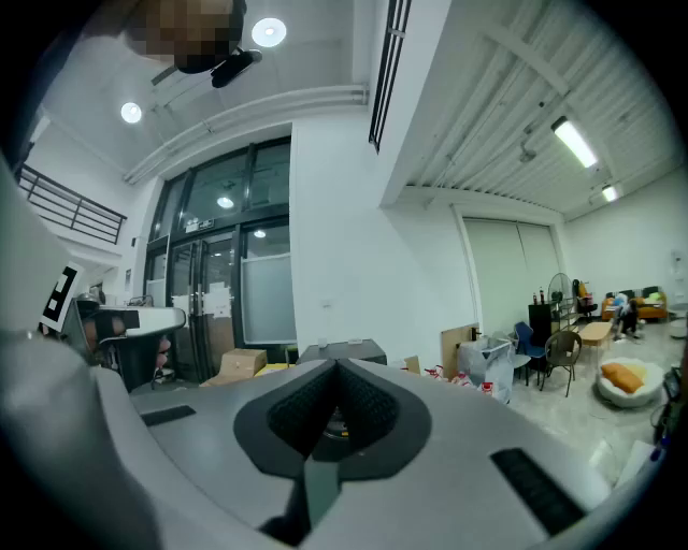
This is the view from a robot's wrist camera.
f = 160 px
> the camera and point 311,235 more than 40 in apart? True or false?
true
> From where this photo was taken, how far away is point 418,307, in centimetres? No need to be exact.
171 cm
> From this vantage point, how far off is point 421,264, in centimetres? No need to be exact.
179 cm
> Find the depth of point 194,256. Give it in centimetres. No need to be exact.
200 cm
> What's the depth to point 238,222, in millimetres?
2030 mm
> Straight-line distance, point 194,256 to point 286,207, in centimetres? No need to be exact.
168 cm
